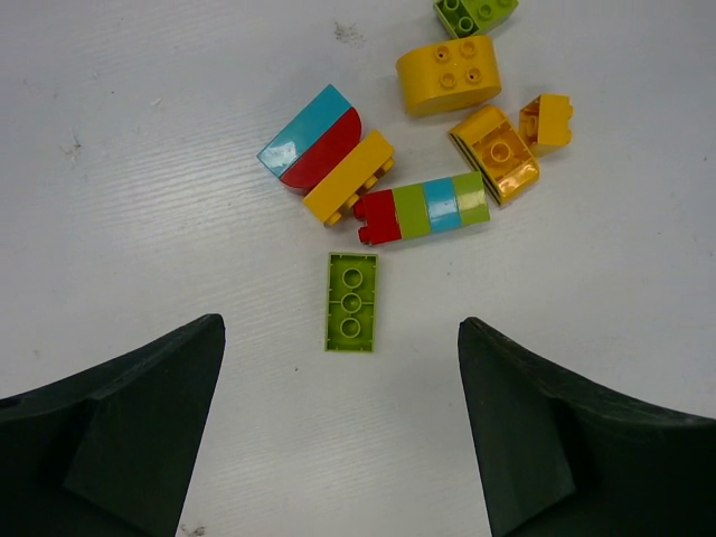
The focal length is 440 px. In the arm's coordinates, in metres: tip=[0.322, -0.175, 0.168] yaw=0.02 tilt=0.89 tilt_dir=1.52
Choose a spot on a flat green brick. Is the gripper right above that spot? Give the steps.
Flat green brick: at (351, 301)
Spot straight below the gripper: (326, 303)
Gap right in the picture ≈ 0.016 m
Gap up in the picture ≈ 0.002 m
Picture right, in the arm's axes = (cos(yaw), sin(yaw)) = (cos(0.02), sin(0.02)) = (1.000, 0.020)
Picture up, in the arm's axes = (-sin(yaw), cos(yaw)) = (-0.020, 1.000)
Move = gap right * picture right + gap up * picture up = 0.016 * (1.000, 0.020) + 0.002 * (-0.020, 1.000) = (0.016, 0.002) m
New position = tip + move = (0.322, -0.175) + (0.016, 0.002) = (0.338, -0.173) m
Length of the move = sqrt(0.016^2 + 0.002^2) = 0.016 m
Lined up (within 0.02 m)? 0.016 < 0.02, so yes
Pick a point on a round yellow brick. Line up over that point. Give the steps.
Round yellow brick: at (448, 74)
Spot straight below the gripper: (326, 303)
Gap right in the picture ≈ 0.070 m
Gap up in the picture ≈ 0.137 m
Picture right, in the arm's axes = (cos(yaw), sin(yaw)) = (cos(0.02), sin(0.02)) = (1.000, 0.020)
Picture up, in the arm's axes = (-sin(yaw), cos(yaw)) = (-0.020, 1.000)
Move = gap right * picture right + gap up * picture up = 0.070 * (1.000, 0.020) + 0.137 * (-0.020, 1.000) = (0.067, 0.138) m
New position = tip + move = (0.322, -0.175) + (0.067, 0.138) = (0.389, -0.037) m
Length of the move = sqrt(0.067^2 + 0.138^2) = 0.153 m
Lined up before the move (within 0.02 m)? 0.153 >= 0.02, so no
